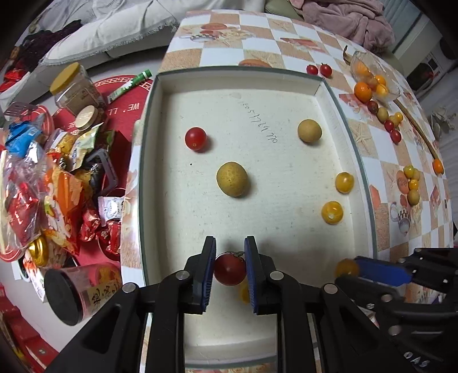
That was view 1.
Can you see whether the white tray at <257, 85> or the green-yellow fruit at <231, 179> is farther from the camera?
the white tray
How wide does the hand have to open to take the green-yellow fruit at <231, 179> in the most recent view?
~0.027 m
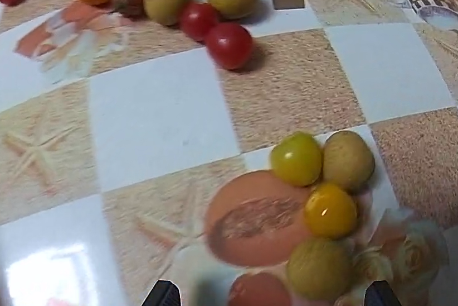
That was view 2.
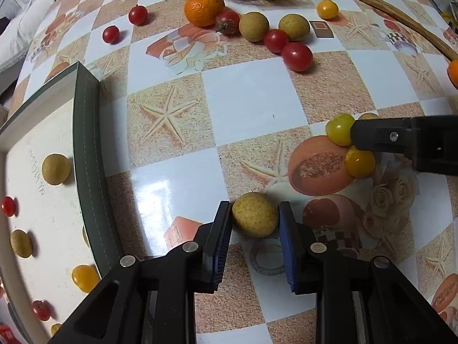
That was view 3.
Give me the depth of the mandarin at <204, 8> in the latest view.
~0.143 m
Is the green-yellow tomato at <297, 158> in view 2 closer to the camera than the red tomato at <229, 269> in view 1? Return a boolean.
false
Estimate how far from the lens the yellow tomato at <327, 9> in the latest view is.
~0.163 m
